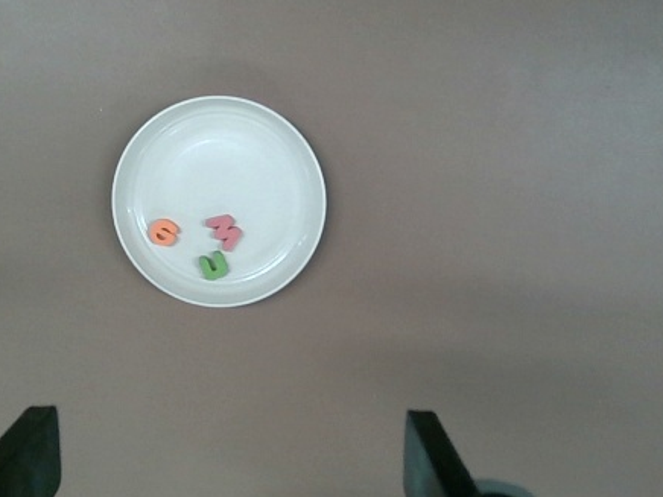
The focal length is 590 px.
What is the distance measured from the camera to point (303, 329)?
596mm

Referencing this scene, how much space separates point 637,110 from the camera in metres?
0.58

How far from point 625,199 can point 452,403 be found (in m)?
0.26

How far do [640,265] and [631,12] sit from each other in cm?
24.3

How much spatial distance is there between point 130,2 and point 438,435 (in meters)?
0.51

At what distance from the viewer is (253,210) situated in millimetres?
559

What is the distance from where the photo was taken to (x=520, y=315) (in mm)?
612

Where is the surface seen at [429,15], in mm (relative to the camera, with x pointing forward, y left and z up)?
(544, -91, 217)

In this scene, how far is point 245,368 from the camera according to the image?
23.59 inches

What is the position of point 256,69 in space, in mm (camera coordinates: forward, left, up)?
(540, 71, 169)

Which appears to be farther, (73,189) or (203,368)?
(203,368)

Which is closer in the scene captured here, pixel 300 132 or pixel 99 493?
pixel 300 132

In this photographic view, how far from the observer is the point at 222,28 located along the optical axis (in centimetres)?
53.0

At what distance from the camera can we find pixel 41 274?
1.843 feet

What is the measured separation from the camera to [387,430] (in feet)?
2.05

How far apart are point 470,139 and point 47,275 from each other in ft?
1.43

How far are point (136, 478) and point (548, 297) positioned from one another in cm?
46.1

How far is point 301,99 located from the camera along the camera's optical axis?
0.55 m

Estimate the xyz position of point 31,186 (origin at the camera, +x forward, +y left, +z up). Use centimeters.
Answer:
(54.3, 29.2, 6.0)

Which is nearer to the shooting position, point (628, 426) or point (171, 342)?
point (171, 342)

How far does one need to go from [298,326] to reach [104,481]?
0.871 feet
